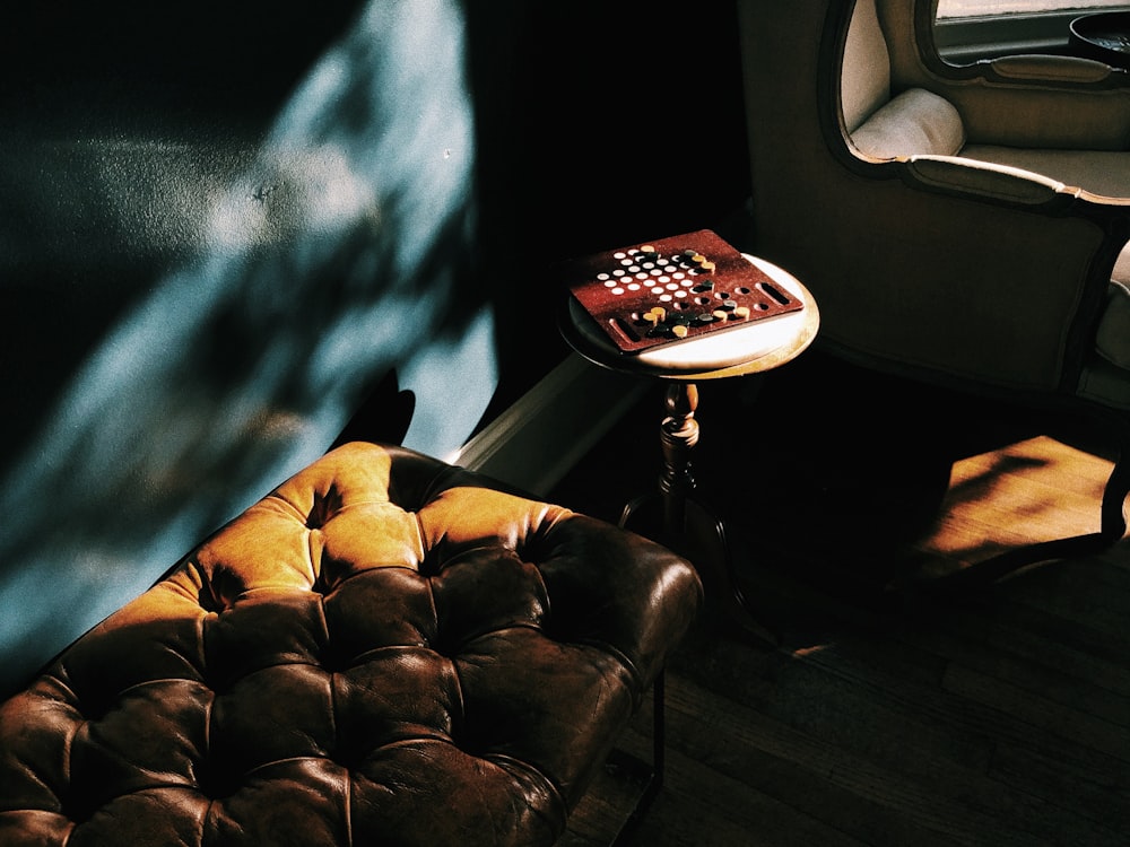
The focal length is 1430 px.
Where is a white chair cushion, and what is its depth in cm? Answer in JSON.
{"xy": [912, 128], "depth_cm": 275.0}
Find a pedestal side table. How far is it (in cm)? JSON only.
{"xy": [685, 430], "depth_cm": 222.2}
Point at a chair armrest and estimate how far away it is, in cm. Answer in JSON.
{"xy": [987, 181], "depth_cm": 236.5}
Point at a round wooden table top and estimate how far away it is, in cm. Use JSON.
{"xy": [709, 347], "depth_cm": 205.1}
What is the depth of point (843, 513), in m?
2.67
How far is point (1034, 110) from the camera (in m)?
2.89
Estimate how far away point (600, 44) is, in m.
2.55
